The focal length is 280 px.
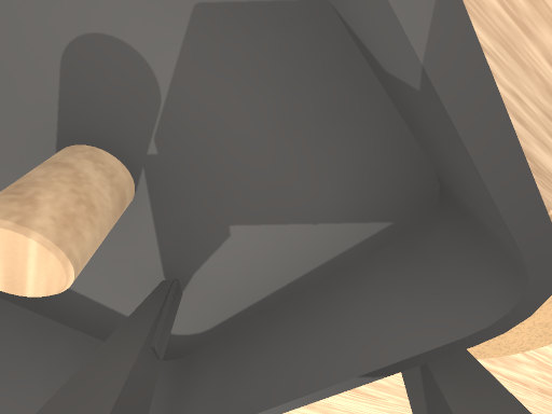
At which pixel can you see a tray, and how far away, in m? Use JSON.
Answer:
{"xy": [273, 192], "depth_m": 0.099}

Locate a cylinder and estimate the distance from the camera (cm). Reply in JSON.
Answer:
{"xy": [59, 219], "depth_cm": 6.5}

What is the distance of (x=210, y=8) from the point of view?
0.068m

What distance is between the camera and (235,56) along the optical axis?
0.074 meters

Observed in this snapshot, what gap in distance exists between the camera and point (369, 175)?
95 millimetres

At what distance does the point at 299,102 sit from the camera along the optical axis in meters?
0.081

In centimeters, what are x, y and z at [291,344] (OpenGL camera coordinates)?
(0.7, -5.7, -11.7)

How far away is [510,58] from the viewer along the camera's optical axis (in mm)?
78

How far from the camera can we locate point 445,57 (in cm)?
3.7

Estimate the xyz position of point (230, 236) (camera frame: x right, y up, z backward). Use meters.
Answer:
(-0.018, -0.012, -0.111)

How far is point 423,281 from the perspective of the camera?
96 mm

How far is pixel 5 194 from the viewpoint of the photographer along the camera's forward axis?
64 mm
